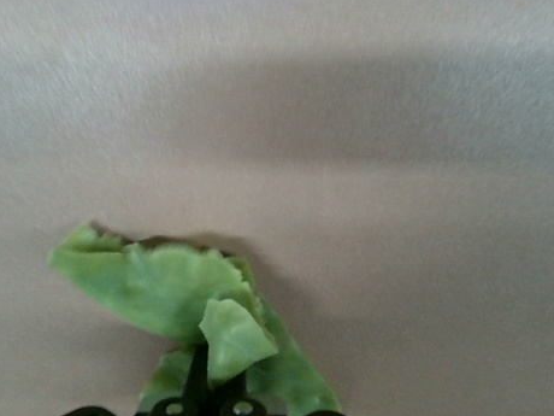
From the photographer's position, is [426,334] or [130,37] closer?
[130,37]

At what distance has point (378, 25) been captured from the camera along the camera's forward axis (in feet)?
0.43

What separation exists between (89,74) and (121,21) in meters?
0.02

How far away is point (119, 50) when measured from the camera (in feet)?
0.43

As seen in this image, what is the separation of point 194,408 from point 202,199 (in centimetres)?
6.0

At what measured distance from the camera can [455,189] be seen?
0.478 feet

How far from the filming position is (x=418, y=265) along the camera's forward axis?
0.497 ft

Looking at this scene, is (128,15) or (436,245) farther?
(436,245)

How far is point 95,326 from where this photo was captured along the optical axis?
0.505 feet

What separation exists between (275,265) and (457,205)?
2.33 inches

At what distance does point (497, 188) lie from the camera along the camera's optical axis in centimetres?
14.6

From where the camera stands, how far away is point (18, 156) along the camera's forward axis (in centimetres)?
13.9

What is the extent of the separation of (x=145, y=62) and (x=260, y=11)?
3.6cm

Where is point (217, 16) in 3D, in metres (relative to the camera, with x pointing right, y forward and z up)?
(-0.017, 0.130, 0.054)

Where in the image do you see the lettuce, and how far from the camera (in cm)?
[177, 299], 14.5 cm

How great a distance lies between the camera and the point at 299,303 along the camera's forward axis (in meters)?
0.15

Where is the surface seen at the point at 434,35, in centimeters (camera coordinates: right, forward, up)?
(4.4, 13.4, 4.8)
